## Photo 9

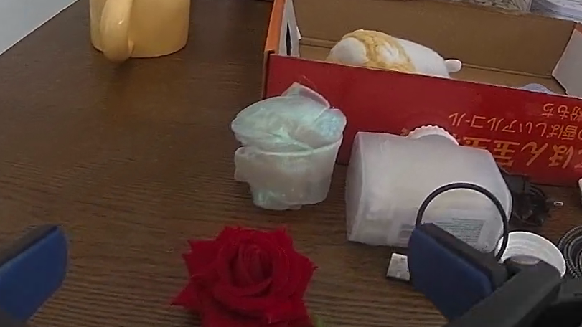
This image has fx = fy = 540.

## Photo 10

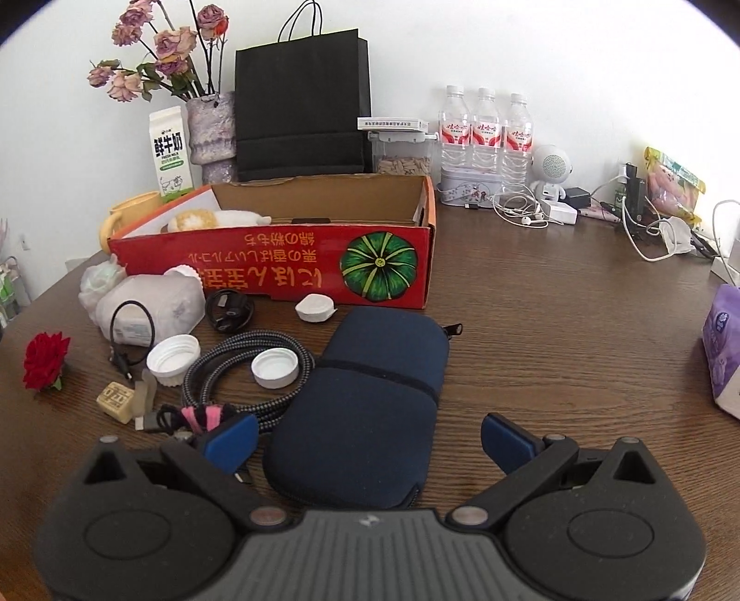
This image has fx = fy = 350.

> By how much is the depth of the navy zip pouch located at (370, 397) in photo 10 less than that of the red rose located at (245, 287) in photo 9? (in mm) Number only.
44
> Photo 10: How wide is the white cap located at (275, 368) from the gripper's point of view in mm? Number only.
30
